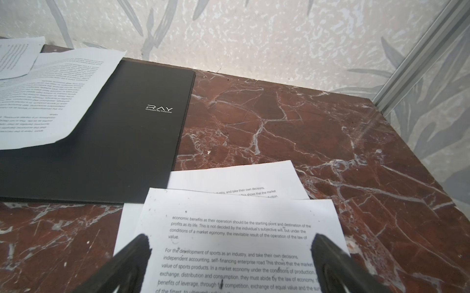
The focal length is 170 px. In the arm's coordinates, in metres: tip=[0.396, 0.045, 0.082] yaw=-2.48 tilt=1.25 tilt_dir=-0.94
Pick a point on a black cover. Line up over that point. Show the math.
Black cover: at (115, 158)
Spot straight below the gripper: (219, 271)
Gap right in the image ~ -0.135 m
Gap up in the image ~ 0.109 m
Image right, in the arm's axes = (cos(yaw), sin(yaw)) = (cos(-2.48), sin(-2.48)) = (-0.789, -0.614)
Image up, in the arm's axes = (-sin(yaw), cos(yaw)) = (0.614, -0.789)
Move = gap right * image right + gap up * image up = -0.135 * (-0.789, -0.614) + 0.109 * (0.614, -0.789) = (0.173, -0.003) m
Target = tip + move = (0.396, 0.045) + (0.173, -0.003) = (0.569, 0.042) m
Length of the move = sqrt(0.173**2 + (-0.003)**2) = 0.173 m
Lined up already (within 0.02 m)? 0.173 >= 0.02, so no
